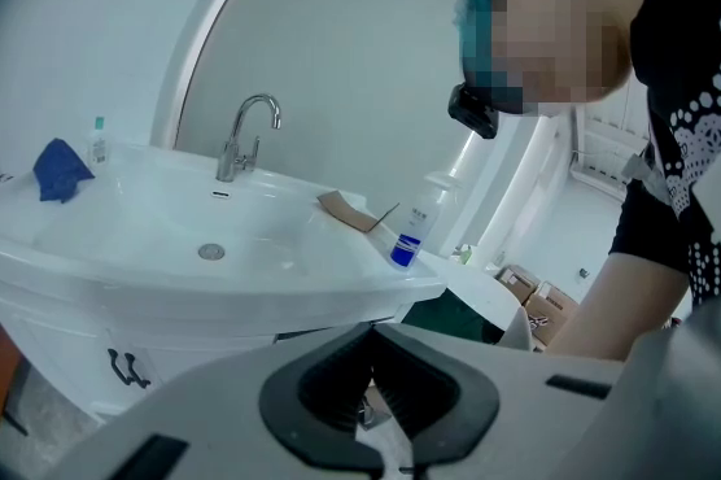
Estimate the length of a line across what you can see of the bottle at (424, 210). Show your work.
Real span ~ 23.2 cm
Edges: (394, 261), (446, 175)
Span in the image = sqrt((446 - 394)**2 + (261 - 175)**2) = 100 px
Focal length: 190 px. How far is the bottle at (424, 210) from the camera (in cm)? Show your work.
Depth = focal length * real span / span in the image = 190 * 23.2 / 100 = 44.1 cm
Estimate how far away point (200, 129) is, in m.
0.532
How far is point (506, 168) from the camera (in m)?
1.699
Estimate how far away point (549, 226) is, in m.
2.770
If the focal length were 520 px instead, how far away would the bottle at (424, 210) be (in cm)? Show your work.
Depth = focal length * real span / span in the image = 520 * 23.2 / 100 = 120.6 cm
